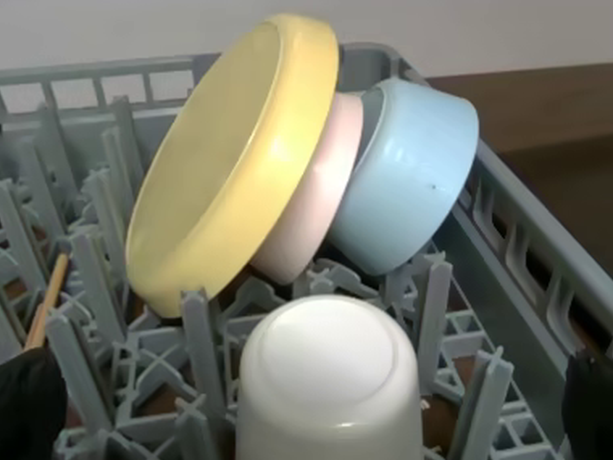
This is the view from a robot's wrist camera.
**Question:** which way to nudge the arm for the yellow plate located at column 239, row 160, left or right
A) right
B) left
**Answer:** B)

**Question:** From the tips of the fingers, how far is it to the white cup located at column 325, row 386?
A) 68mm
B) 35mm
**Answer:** A)

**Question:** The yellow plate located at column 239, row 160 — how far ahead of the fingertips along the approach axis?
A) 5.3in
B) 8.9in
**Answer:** A)

